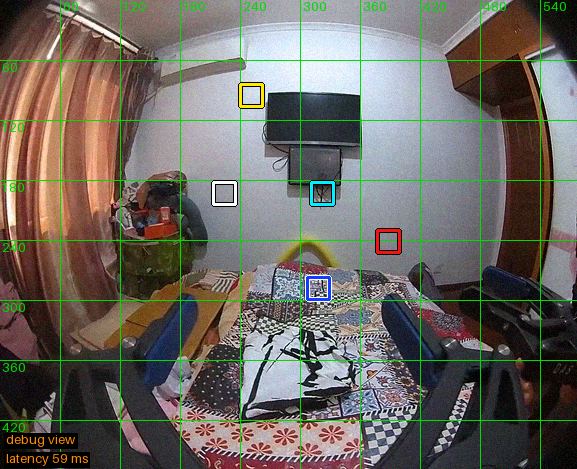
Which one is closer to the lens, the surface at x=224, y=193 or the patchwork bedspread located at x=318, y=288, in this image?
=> The patchwork bedspread located at x=318, y=288 is in front.
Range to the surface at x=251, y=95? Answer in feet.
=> Maybe 5.1 ft.
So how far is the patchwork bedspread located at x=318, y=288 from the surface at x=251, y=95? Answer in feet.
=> It comes to 5.2 ft.
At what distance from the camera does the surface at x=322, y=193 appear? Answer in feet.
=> I'd estimate 5.6 ft.
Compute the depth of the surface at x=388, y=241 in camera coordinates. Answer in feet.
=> Approximately 5.7 ft.
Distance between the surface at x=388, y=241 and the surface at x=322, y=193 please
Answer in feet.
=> approx 2.3 ft
